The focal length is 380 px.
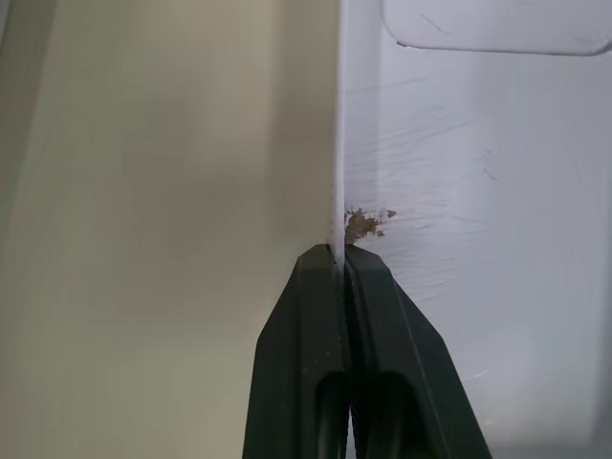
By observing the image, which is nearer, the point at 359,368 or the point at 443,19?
the point at 359,368

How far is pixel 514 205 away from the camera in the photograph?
0.113 meters

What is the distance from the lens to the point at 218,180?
0.383 ft

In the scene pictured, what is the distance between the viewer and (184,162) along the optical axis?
4.58 inches

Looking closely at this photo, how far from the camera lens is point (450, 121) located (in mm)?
113

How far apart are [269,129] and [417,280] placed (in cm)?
6.4

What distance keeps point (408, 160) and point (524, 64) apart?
4.8cm

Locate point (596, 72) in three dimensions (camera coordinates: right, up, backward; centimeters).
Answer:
(9.2, 4.9, -11.7)

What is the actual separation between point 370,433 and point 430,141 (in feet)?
0.271

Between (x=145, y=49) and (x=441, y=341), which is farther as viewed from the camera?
(x=145, y=49)

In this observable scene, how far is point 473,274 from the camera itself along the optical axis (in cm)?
11.2

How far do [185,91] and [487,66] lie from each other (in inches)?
3.63

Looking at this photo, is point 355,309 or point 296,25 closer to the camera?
point 355,309

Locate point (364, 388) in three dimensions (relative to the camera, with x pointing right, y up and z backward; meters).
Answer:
(0.010, -0.026, -0.061)

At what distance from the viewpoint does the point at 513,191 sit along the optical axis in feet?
0.371

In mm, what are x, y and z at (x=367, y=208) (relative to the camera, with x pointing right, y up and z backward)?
(19, 6, -110)

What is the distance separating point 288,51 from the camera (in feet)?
0.384

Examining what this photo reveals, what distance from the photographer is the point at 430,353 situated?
0.062 metres

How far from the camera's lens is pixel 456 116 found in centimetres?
11.3

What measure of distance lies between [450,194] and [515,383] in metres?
0.059

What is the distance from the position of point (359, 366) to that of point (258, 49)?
9.8 cm
